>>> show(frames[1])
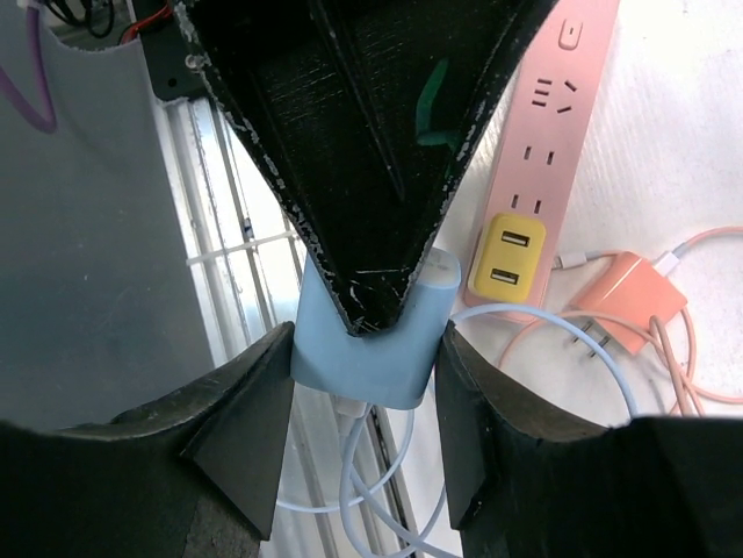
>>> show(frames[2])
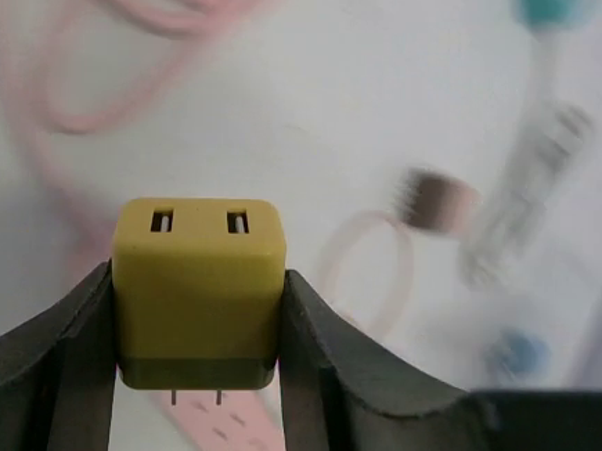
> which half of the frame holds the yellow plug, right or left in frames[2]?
left
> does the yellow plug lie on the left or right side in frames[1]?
right
